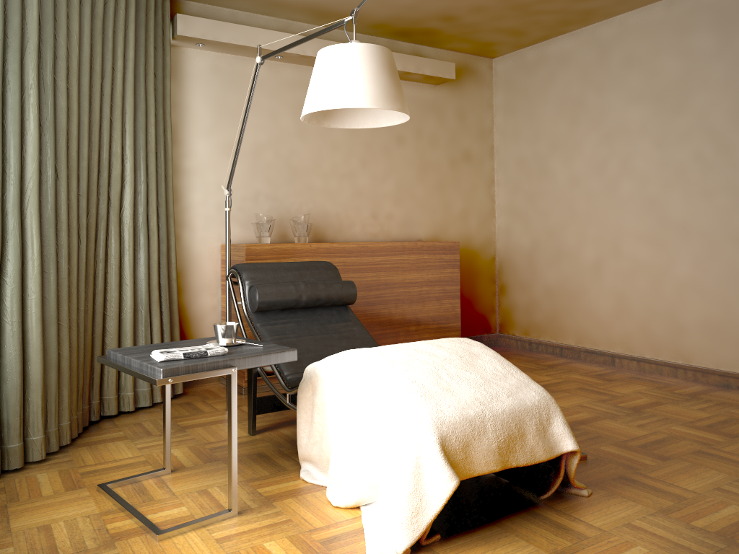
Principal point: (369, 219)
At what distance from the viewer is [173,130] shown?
4048mm

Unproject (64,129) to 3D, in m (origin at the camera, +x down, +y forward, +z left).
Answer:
(-0.41, 2.88, 1.38)

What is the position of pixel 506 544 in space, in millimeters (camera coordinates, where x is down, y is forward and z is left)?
(971, 1906, -409)

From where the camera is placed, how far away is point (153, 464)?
8.63 feet

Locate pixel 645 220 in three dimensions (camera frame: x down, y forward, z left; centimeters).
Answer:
(0, 430, -186)

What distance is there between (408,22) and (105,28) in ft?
7.06

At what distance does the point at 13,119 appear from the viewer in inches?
102

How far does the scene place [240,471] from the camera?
2.53 metres

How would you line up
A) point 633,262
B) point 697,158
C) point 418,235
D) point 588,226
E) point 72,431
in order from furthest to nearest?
point 418,235, point 588,226, point 633,262, point 697,158, point 72,431

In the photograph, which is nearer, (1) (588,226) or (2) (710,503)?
(2) (710,503)

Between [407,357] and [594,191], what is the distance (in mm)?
2896

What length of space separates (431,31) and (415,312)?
2.10 meters

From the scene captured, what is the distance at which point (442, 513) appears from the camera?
6.96ft

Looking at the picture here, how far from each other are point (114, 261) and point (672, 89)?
3.57 meters

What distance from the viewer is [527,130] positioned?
205 inches

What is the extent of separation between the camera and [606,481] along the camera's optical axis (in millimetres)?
2385

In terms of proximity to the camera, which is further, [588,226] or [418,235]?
[418,235]

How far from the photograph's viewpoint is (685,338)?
406 cm

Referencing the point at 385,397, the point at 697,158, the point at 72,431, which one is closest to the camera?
the point at 385,397

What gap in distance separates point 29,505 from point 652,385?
11.0ft

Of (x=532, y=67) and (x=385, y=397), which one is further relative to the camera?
(x=532, y=67)

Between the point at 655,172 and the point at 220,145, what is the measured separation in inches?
114

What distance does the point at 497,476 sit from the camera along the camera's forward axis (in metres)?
2.43
